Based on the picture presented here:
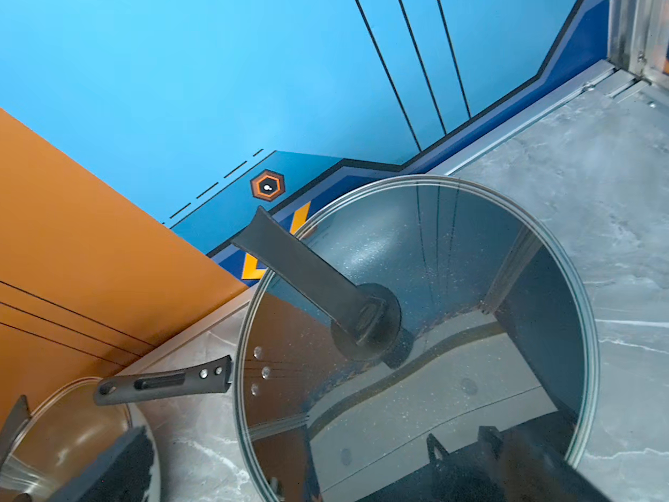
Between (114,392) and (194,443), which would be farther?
(194,443)

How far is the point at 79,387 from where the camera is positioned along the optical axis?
487 millimetres

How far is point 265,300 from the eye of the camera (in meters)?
0.404

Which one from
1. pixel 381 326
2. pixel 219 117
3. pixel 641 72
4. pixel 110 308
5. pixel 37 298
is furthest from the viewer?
pixel 110 308

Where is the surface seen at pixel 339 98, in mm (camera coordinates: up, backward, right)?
(161, -405, 5)

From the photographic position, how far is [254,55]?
0.350 metres

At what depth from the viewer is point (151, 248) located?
1.554ft

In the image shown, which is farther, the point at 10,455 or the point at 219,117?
the point at 10,455

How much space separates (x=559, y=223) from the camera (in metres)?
0.372

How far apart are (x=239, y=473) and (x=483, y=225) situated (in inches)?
14.35

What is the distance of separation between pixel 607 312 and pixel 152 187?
47.4cm

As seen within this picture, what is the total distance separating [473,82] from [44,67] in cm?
44.7

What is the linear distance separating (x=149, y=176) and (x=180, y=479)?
34.5 cm

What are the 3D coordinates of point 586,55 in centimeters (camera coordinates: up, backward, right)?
(23.1, -45.7, 31.8)

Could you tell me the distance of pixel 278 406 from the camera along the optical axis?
1.189 feet

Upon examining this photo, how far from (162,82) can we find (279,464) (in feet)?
1.146

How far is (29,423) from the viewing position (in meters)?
0.497

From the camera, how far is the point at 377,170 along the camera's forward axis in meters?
0.488

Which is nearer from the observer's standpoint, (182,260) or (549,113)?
(549,113)

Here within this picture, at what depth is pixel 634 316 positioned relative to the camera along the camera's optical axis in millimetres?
307

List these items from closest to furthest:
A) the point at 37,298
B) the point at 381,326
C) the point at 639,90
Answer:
the point at 381,326
the point at 639,90
the point at 37,298

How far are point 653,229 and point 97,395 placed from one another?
0.580 meters

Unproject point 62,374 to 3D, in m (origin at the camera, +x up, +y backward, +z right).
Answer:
(-0.193, -0.599, -0.458)
